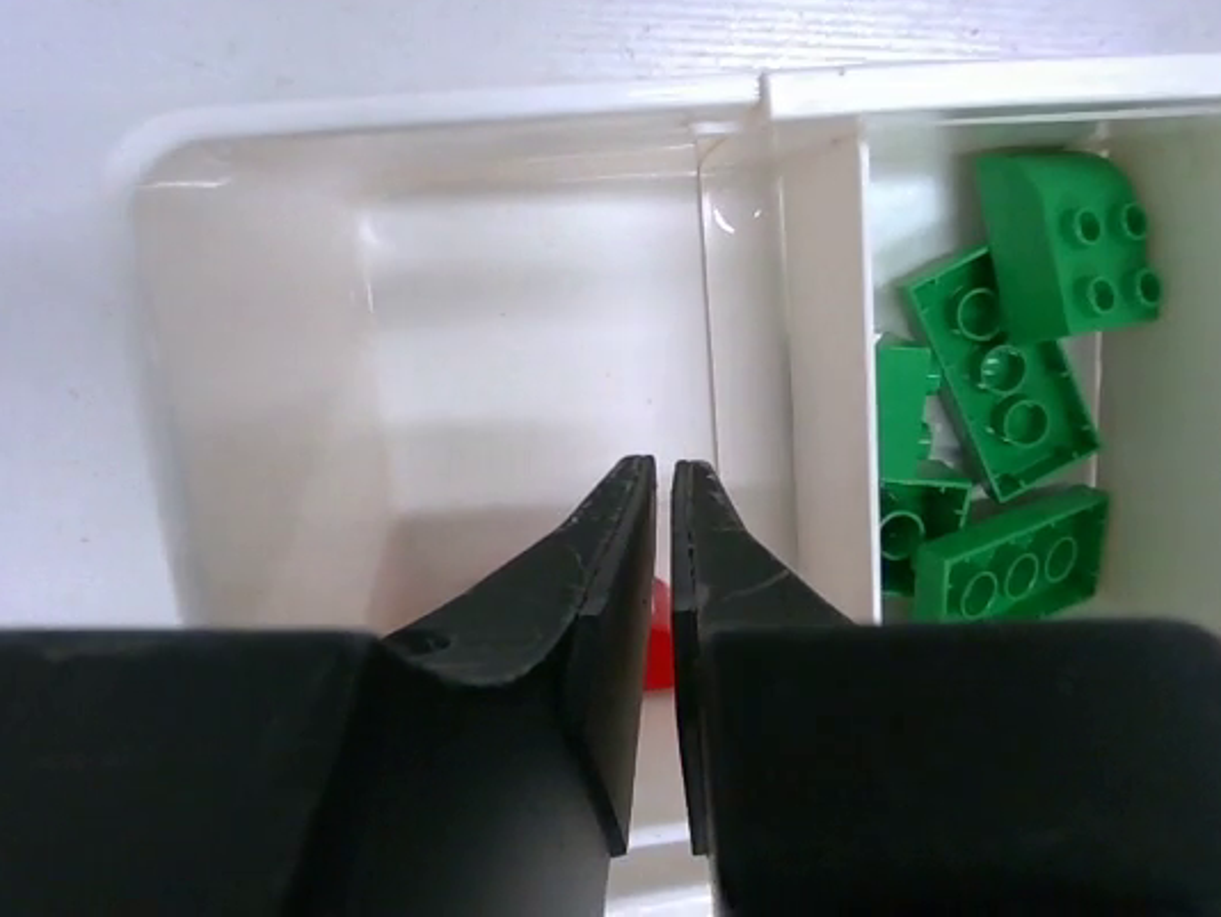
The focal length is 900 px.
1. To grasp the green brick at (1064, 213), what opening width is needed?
3.6 centimeters
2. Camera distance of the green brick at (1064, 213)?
20.5 centimeters
